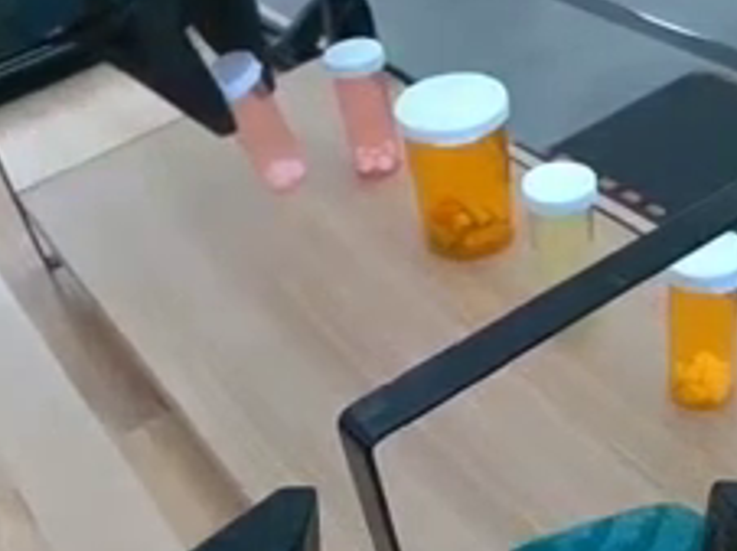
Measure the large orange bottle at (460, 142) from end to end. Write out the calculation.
Real size ≈ 7.7 cm
Endpoints: (443, 73), (488, 257)
Size in the image = √((488 − 443)² + (257 − 73)²) = 189 px
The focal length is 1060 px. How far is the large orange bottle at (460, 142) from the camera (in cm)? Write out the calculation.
Depth = focal length × real size ÷ size in the image = 1060 × 7.7 ÷ 189 = 43.2 cm
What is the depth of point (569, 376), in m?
0.39
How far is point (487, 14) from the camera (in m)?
2.74
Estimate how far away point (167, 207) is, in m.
0.52
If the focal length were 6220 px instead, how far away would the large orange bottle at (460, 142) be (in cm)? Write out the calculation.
Depth = focal length × real size ÷ size in the image = 6220 × 7.7 ÷ 189 = 253.4 cm
